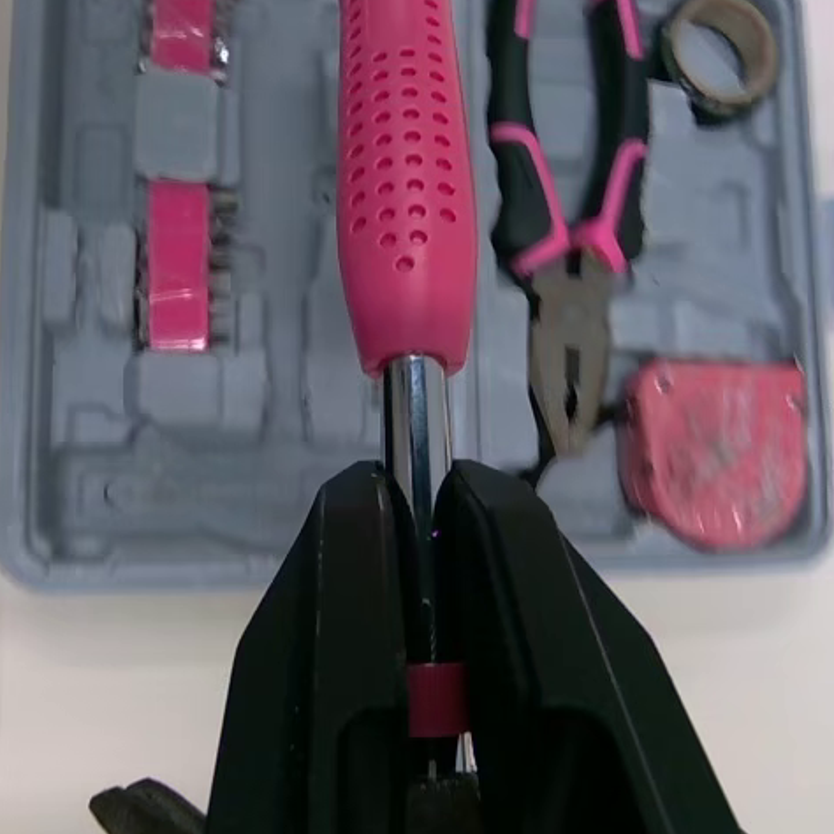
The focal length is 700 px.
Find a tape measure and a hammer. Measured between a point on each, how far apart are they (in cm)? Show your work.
Tape measure: pixel (718, 453), depth: about 19.9 cm
Hammer: pixel (403, 185), depth: about 10.5 cm
Difference in the image plane: about 10.7 cm
Depth difference = 19.9 - 10.5 = 9.4 cm
Total distance = sqrt(difference in the image plane^2 + depth difference^2) = sqrt(10.7^2 + 9.4^2) = 14.2 cm
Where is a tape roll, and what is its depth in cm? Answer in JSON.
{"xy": [722, 41], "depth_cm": 22.5}
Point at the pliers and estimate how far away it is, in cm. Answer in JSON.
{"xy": [570, 333], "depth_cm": 19.9}
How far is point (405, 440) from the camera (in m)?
0.10
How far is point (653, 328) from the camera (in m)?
0.21
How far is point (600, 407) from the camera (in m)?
0.20
